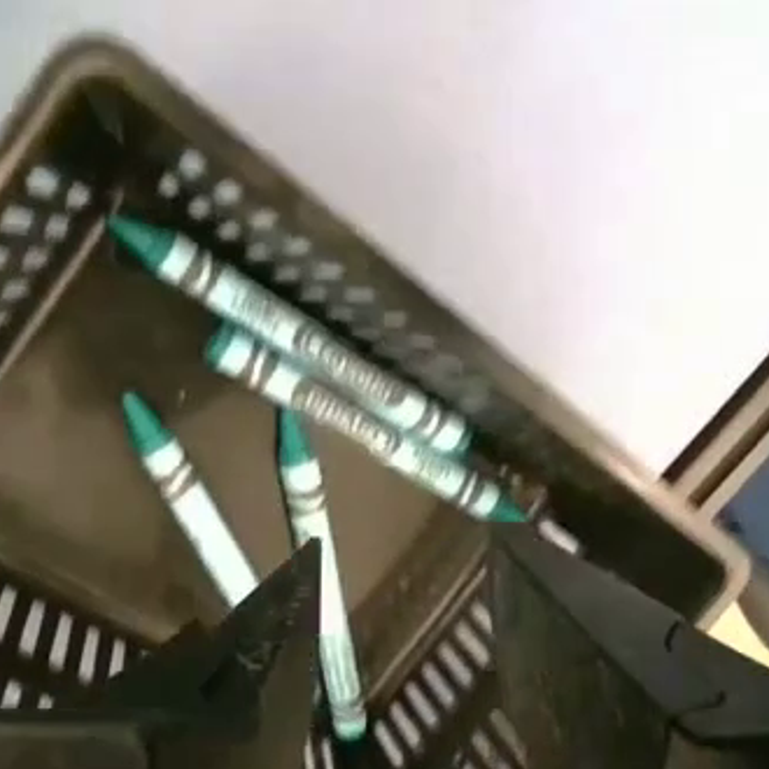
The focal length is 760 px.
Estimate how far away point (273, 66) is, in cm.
15.1
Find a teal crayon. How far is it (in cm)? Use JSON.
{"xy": [178, 259], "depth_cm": 14.8}
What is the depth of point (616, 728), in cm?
6.7
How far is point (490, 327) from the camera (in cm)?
18.1
